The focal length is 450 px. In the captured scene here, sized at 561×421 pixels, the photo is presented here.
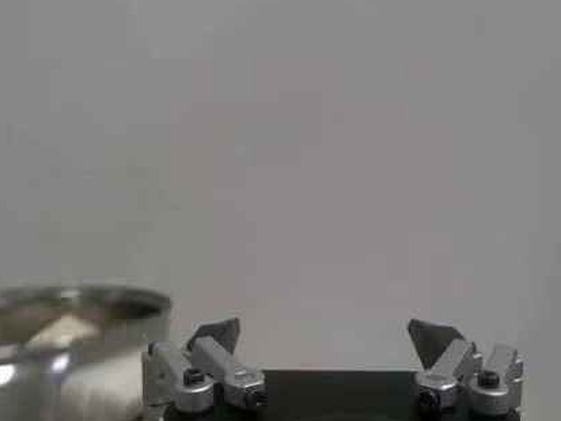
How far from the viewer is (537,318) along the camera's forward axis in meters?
0.42

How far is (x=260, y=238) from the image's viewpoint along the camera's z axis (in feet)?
1.85

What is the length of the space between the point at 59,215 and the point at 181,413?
2.259ft

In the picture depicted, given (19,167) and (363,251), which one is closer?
(363,251)

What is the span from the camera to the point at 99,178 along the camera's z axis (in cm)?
71.3

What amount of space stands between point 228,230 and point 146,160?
0.19 metres

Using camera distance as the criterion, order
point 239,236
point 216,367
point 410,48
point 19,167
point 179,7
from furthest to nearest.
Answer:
point 19,167 → point 179,7 → point 239,236 → point 410,48 → point 216,367

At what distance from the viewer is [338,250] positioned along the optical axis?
0.52 m

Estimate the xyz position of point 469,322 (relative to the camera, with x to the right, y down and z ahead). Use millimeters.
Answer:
(194, 115, 447)

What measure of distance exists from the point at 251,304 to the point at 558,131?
384 millimetres

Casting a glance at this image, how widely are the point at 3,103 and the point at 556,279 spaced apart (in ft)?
2.85

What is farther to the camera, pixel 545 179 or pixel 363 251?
pixel 363 251

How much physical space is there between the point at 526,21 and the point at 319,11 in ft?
0.76

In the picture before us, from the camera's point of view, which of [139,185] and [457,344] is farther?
[139,185]

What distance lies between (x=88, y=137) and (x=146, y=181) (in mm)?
135

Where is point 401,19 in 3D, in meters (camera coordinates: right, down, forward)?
(0.137, -0.215, 0.507)

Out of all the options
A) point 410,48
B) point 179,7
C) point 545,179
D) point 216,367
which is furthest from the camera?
point 179,7

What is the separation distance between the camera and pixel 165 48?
2.171 feet

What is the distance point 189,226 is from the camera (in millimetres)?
633

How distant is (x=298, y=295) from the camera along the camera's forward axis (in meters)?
0.53

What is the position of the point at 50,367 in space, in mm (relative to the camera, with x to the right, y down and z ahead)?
(-133, 91, 264)

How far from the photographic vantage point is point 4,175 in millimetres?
798

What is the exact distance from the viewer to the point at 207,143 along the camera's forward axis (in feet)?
2.05
